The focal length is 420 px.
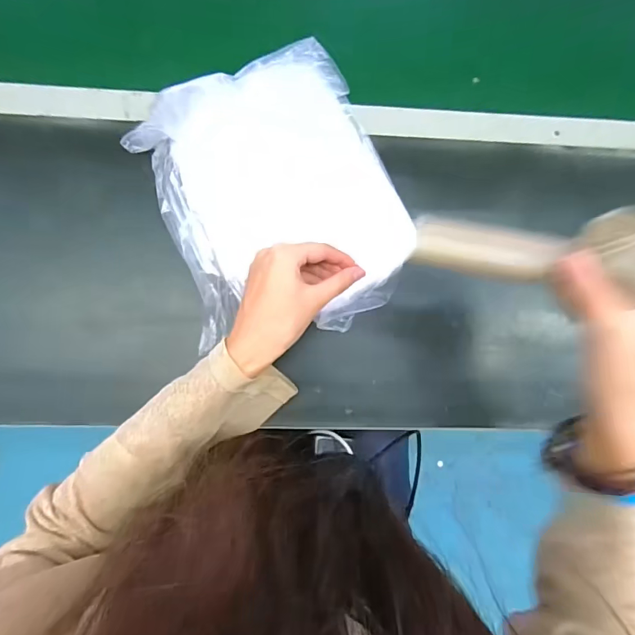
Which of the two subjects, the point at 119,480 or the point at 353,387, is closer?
the point at 119,480

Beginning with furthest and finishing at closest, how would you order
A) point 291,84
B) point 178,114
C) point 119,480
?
1. point 291,84
2. point 178,114
3. point 119,480

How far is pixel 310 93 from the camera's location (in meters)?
0.421

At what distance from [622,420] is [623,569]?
134 millimetres

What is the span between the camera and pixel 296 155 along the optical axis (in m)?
0.421

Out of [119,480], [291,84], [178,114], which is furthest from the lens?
[291,84]

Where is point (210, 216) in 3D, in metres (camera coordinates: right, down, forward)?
(-0.102, -0.097, 0.404)

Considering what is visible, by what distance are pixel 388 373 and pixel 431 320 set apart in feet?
0.281

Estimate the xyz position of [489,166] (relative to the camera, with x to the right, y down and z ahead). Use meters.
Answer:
(0.190, -0.168, 0.467)

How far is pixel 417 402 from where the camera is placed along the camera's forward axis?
522 millimetres

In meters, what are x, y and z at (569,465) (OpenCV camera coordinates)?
(0.192, 0.113, 0.323)

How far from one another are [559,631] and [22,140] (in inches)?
24.56

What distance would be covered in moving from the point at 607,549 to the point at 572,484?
0.065 m

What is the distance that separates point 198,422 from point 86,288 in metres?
0.191

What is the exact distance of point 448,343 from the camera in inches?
20.11

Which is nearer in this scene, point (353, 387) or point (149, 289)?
point (149, 289)

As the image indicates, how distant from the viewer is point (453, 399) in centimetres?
50.5

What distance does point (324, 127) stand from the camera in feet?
1.396

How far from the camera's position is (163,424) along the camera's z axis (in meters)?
0.329

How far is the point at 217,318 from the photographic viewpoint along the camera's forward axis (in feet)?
1.356

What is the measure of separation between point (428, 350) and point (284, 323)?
25.5 centimetres

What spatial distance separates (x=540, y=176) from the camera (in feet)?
1.500

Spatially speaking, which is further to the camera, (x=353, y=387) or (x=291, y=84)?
(x=353, y=387)
